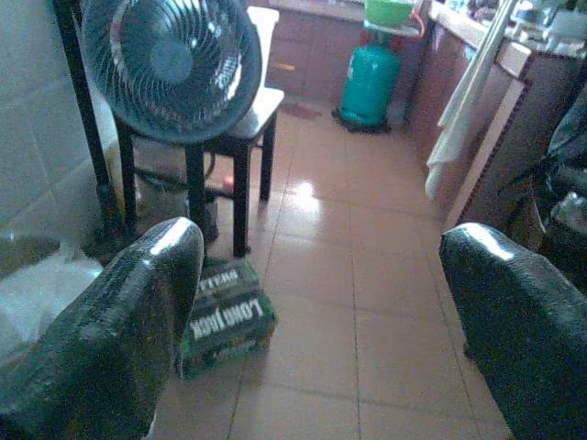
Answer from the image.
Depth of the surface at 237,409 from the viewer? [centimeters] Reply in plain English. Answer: The z-distance from the camera to the surface at 237,409 is 77.5 centimeters.
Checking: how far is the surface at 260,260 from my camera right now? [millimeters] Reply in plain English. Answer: In camera coordinates, the surface at 260,260 has a depth of 1094 millimeters.
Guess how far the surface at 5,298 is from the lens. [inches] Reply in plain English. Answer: The surface at 5,298 lies at roughly 18.2 inches from the camera.
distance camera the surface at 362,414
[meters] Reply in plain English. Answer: The camera sees the surface at 362,414 at a depth of 0.795 meters.
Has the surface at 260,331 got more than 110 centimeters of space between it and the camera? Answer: No
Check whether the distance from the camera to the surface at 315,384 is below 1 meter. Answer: Yes
